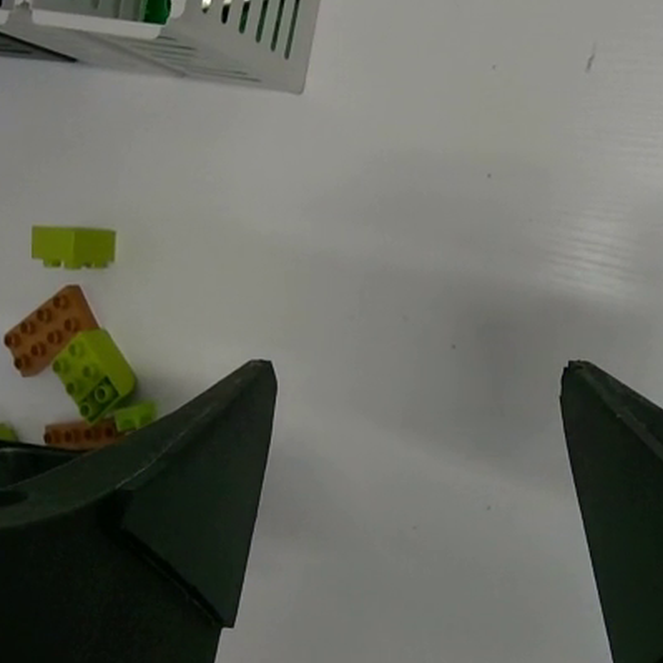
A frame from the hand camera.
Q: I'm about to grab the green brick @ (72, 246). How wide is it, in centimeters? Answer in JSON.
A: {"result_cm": 2.3}
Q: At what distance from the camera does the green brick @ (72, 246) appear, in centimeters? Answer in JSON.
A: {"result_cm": 36.7}
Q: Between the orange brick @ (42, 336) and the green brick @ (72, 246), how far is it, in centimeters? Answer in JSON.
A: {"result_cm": 7.6}
